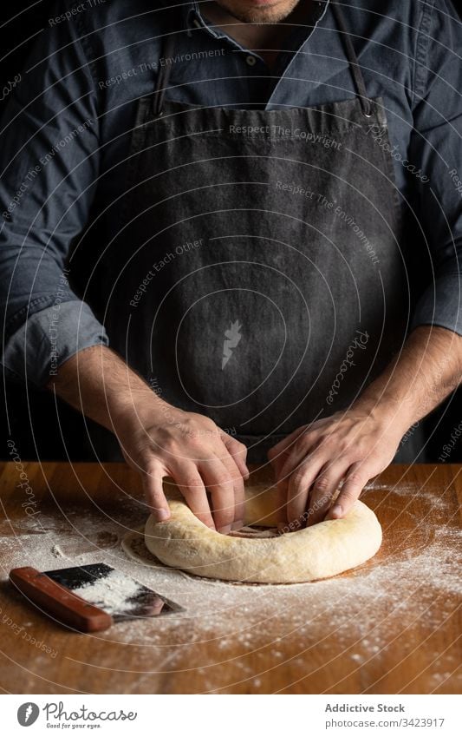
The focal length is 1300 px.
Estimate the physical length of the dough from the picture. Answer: roughly 0.24 meters
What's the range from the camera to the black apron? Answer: roughly 1.64 meters
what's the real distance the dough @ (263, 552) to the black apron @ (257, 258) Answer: roughly 0.44 meters
